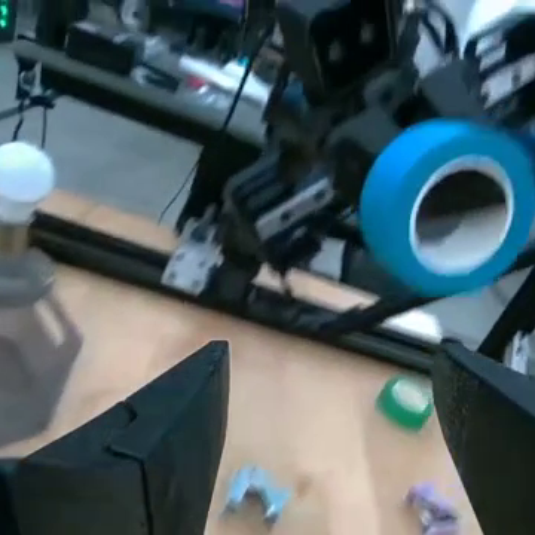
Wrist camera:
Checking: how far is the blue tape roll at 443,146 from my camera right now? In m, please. 0.162 m or so.
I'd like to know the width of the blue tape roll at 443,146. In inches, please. Approximately 2.5 in.
